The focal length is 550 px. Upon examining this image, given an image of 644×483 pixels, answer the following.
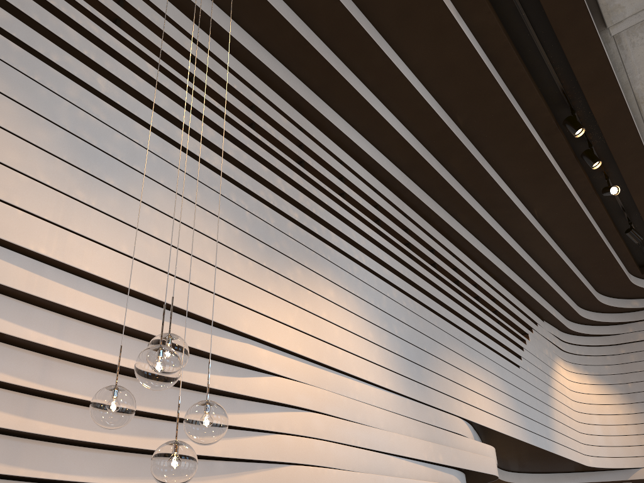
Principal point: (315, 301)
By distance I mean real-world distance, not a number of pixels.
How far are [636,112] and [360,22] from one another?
3726 millimetres

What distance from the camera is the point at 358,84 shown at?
5.01 meters

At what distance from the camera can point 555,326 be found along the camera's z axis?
973 cm

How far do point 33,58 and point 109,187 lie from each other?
706mm

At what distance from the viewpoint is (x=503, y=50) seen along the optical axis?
17.3 ft

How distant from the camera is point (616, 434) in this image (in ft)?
31.1

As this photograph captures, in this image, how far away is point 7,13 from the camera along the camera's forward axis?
2.72m

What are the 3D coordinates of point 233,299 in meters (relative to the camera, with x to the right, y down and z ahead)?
(-0.51, -0.02, 3.42)

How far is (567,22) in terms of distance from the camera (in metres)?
5.01

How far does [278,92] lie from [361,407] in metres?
2.72

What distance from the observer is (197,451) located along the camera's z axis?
3163mm

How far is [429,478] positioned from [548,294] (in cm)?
536

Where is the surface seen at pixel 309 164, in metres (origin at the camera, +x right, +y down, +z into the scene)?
(-0.05, -1.18, 4.76)

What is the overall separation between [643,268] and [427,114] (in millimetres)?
6261

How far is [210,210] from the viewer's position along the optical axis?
3485 millimetres

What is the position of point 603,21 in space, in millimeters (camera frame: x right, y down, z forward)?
(2714, -2638, 5227)

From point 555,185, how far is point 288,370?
490cm

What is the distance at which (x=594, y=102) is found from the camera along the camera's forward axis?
589 centimetres

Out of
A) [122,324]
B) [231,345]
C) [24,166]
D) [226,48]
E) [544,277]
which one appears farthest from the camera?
[544,277]

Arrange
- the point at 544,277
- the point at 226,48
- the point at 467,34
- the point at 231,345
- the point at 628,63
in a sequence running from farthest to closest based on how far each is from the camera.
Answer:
the point at 544,277 > the point at 628,63 > the point at 467,34 > the point at 226,48 > the point at 231,345

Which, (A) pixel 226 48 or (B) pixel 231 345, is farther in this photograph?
(A) pixel 226 48

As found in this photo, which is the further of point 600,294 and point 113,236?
point 600,294

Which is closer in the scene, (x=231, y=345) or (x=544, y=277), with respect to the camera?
(x=231, y=345)
